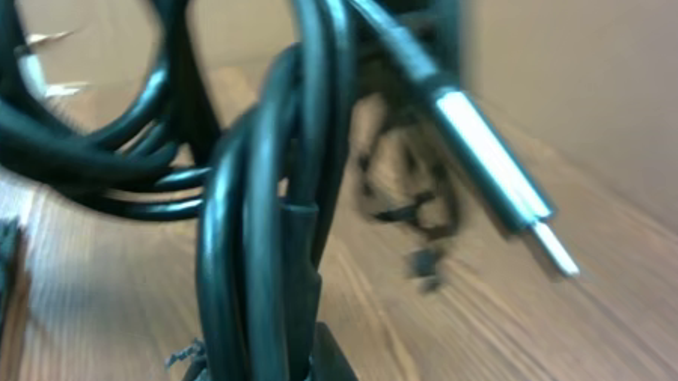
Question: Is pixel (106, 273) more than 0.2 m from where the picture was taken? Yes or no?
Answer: yes

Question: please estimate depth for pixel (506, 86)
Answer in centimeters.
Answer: about 84.3 cm

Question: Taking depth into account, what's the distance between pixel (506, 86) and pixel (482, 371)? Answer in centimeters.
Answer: about 53.1 cm

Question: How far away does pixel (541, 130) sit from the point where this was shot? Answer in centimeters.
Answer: about 79.0 cm

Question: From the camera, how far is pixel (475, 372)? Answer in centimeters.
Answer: about 46.0 cm

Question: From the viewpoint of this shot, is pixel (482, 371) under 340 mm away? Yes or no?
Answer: no

